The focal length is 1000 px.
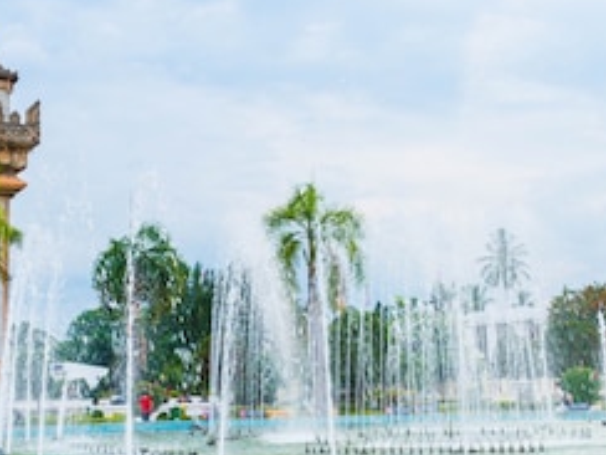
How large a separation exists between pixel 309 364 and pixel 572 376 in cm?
3449

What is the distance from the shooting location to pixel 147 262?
226ft

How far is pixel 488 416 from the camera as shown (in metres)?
39.1

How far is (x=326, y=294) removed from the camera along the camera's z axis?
107 ft

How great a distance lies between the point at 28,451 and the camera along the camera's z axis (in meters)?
20.9

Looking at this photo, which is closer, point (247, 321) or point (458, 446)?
point (458, 446)

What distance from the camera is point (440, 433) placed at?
27138 mm

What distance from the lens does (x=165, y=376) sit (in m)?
71.2

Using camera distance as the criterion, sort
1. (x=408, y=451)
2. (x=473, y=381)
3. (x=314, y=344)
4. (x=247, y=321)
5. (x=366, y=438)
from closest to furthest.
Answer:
(x=408, y=451)
(x=366, y=438)
(x=314, y=344)
(x=247, y=321)
(x=473, y=381)

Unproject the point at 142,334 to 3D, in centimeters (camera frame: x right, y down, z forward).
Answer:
(-1147, 766, 7123)

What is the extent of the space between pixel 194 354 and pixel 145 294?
5.73 meters

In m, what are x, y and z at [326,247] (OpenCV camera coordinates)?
(0.65, 0.60, 30.97)

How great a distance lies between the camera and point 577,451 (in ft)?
63.5

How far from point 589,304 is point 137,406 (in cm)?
4050

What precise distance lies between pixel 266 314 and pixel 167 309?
126 ft

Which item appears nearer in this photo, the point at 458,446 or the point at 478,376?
the point at 458,446

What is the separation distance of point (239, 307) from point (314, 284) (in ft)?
23.4

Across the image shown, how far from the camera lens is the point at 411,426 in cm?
3220

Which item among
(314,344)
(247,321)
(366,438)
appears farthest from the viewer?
(247,321)

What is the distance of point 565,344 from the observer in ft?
257

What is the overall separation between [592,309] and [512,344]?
29.2 metres

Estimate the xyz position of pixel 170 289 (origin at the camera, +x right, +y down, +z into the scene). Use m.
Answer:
(-9.43, 4.41, 70.64)
